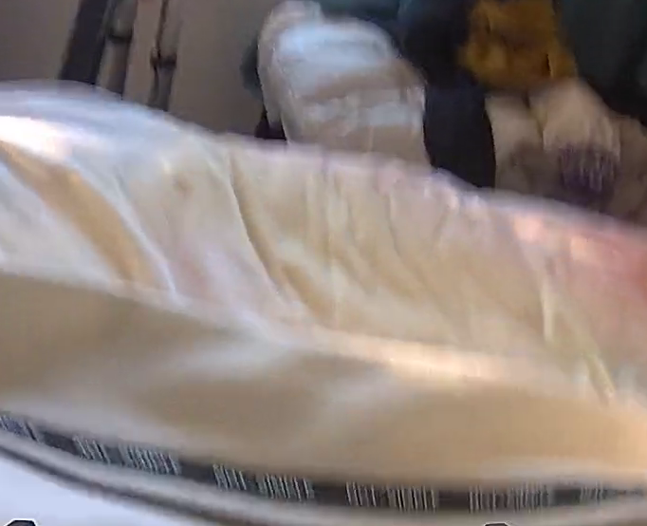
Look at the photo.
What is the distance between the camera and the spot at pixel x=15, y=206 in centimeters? 38.4 cm.
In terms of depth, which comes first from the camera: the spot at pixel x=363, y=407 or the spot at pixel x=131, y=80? The spot at pixel x=363, y=407.
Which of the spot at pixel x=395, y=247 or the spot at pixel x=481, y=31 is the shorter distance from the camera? The spot at pixel x=395, y=247.
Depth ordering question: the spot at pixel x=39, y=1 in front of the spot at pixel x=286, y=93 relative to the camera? No.
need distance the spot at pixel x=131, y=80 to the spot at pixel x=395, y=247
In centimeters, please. 98.7 cm.
